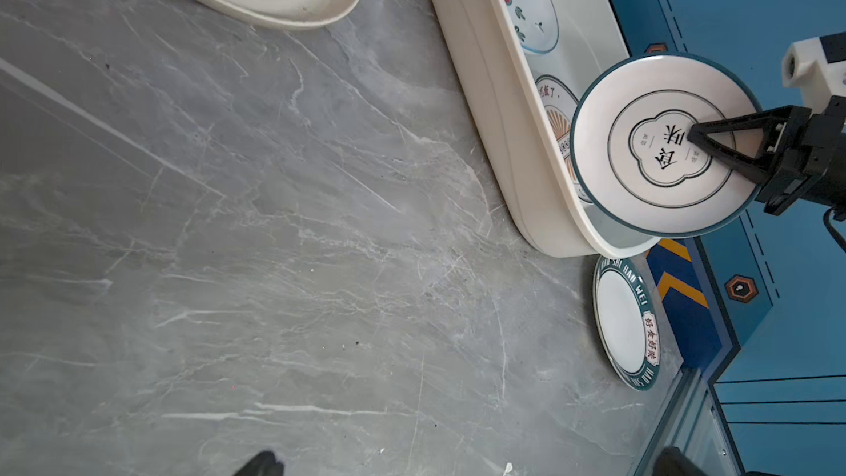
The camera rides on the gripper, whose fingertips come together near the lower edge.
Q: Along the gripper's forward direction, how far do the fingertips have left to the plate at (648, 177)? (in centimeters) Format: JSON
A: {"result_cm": 31}
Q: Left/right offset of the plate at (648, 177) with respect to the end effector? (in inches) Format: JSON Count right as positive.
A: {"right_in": 7}
